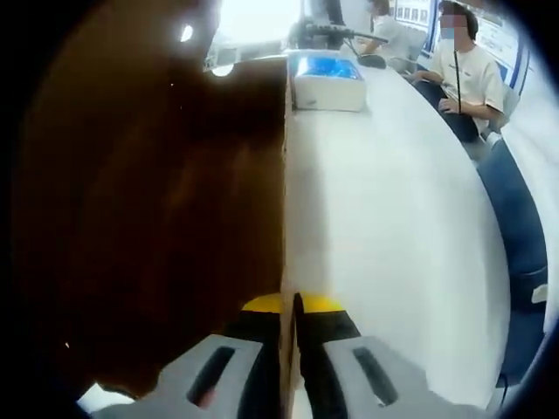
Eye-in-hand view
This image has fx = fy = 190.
Operator: how far is the spot at (223, 242) from the spot at (265, 311) in real life
Robot: Roughly 8.2 cm in a straight line.
Operator: What's the distance to the spot at (242, 323) from the camera position?
Robot: The camera is 7.2 cm from the spot at (242, 323).
Operator: Given the spot at (265, 311) and the spot at (223, 242), return the one closer to the camera.
Robot: Looks like the spot at (265, 311).
